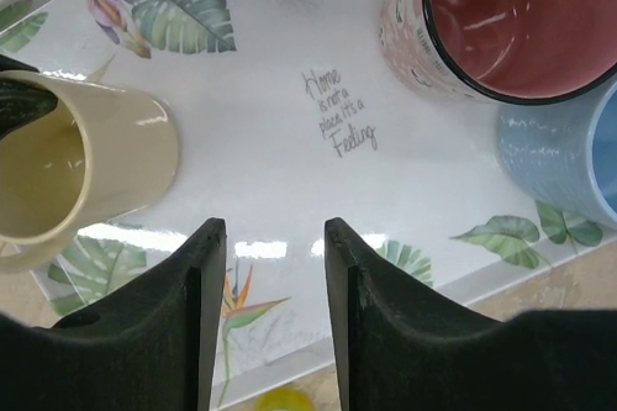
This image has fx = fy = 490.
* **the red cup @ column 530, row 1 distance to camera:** 256 mm
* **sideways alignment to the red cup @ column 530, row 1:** 136 mm to the right
